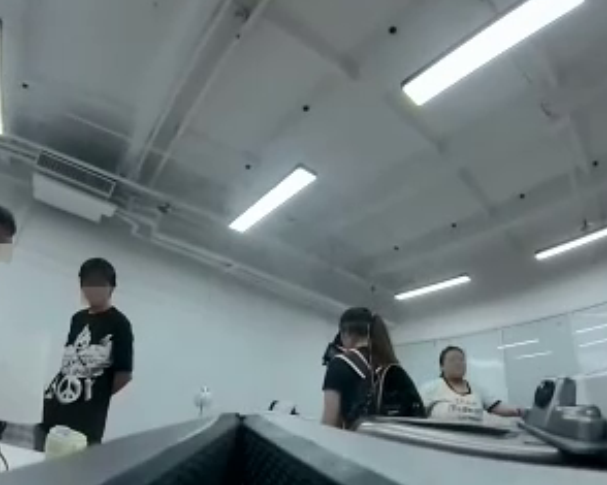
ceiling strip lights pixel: column 494, row 40
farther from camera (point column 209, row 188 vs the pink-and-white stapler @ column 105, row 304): pink-and-white stapler not found
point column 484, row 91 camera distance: 2.61 meters
